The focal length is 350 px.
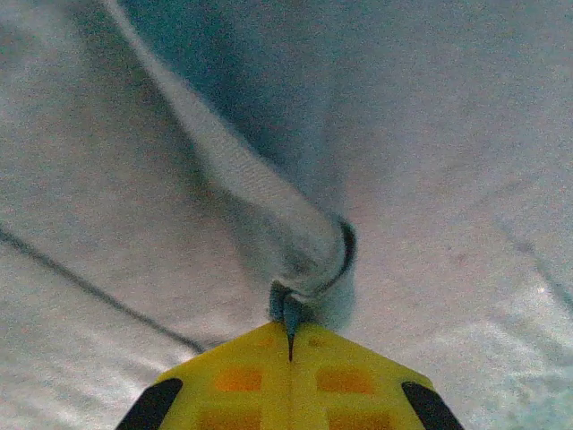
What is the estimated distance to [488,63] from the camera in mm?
115

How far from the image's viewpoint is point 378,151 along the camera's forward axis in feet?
0.387

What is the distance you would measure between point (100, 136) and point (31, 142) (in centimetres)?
1.6

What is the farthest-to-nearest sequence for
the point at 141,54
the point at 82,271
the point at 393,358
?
the point at 393,358
the point at 82,271
the point at 141,54

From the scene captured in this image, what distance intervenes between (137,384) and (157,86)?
0.113 m

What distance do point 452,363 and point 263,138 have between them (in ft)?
0.620

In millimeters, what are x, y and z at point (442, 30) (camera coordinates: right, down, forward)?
(47, -56, 104)

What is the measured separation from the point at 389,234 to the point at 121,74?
0.349 ft

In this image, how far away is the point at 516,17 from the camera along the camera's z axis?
0.110 m

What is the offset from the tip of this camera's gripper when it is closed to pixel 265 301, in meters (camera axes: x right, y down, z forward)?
(-0.009, -0.002, 0.037)

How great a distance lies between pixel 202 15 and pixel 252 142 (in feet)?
0.113

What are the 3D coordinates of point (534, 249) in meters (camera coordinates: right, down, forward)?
(0.128, 0.018, 0.178)

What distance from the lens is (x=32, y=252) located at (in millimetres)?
98

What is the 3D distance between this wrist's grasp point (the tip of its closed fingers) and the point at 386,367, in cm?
3.2

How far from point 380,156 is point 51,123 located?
3.78 inches

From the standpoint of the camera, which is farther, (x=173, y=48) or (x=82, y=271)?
(x=82, y=271)

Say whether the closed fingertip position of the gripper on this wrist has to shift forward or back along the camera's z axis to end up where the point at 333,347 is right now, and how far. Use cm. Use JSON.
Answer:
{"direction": "back", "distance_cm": 1.7}

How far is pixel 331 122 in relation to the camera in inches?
4.23

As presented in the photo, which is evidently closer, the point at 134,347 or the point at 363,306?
the point at 134,347

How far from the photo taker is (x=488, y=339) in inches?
8.25

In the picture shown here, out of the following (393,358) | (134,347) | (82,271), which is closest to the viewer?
(82,271)

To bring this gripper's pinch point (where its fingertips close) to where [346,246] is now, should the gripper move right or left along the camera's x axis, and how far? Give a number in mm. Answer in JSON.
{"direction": "right", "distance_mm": 22}

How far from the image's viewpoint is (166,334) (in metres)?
0.128

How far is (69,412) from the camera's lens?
0.131 meters

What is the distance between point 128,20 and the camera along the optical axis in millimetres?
78

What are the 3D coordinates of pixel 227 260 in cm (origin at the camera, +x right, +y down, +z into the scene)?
(-2.0, 1.6, 12.1)

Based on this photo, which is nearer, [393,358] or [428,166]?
[428,166]
